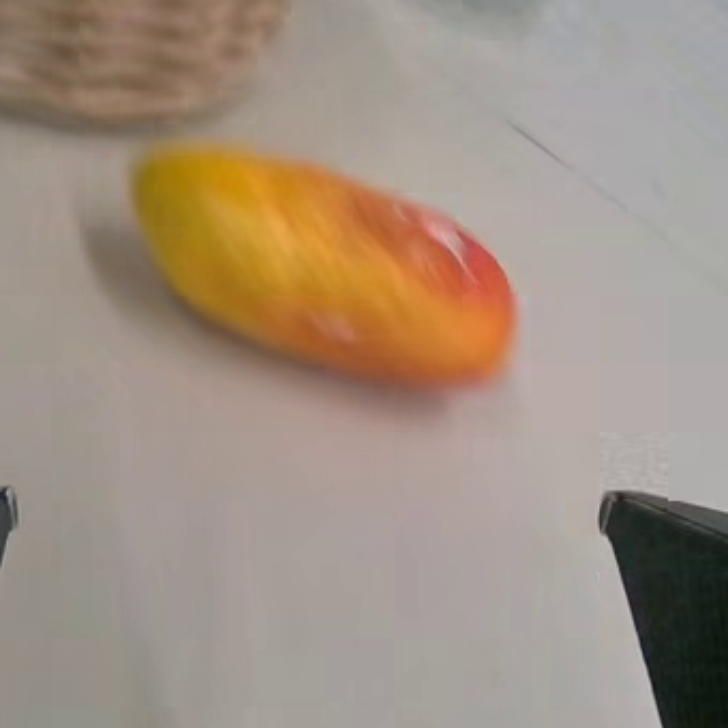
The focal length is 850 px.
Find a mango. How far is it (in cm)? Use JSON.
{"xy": [330, 273], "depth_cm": 21.9}
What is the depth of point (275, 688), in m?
0.187
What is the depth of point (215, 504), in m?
0.214
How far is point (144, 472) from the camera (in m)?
0.214
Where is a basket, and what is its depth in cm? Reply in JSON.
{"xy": [88, 37], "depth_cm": 24.8}
